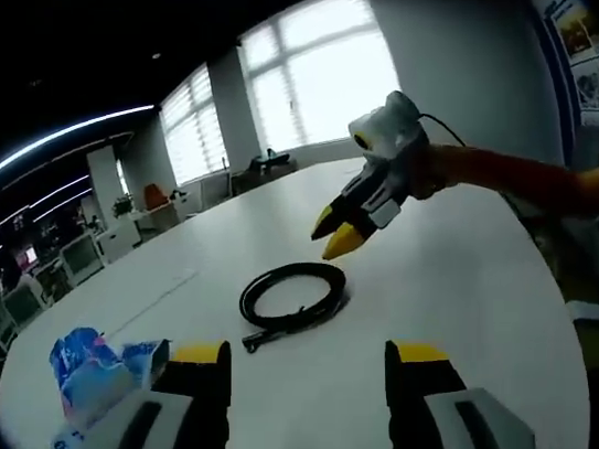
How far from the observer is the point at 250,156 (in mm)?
3036

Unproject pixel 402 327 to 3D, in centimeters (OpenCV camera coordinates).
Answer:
(9.6, 9.6, 18.9)

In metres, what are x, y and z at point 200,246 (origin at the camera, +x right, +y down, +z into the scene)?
(-0.264, 0.056, 0.578)

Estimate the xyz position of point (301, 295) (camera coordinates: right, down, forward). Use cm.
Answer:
(0.2, 8.8, 28.3)

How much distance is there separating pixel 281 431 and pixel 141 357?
6.92 inches

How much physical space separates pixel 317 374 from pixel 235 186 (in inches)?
110.97

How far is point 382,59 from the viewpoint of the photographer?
66.43 inches

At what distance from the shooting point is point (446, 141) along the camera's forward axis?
1.671 metres

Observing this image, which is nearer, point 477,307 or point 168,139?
point 477,307

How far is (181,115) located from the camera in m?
3.640

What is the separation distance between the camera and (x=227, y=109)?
2.970 m

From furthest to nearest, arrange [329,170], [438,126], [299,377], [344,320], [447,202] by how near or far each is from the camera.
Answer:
[438,126] → [329,170] → [447,202] → [344,320] → [299,377]

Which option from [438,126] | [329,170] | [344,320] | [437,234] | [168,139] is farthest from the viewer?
[168,139]

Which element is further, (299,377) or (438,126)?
(438,126)

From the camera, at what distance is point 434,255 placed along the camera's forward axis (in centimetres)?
28.1

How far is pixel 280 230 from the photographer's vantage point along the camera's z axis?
54.1cm

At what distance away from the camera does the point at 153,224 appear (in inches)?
118.36

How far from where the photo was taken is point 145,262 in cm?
59.4

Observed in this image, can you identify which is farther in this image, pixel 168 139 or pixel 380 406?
pixel 168 139

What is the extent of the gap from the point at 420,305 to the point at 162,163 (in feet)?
18.026

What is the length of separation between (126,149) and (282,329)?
24.612 ft

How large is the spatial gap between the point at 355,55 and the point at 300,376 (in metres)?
2.498

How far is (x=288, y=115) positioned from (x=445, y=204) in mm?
2480
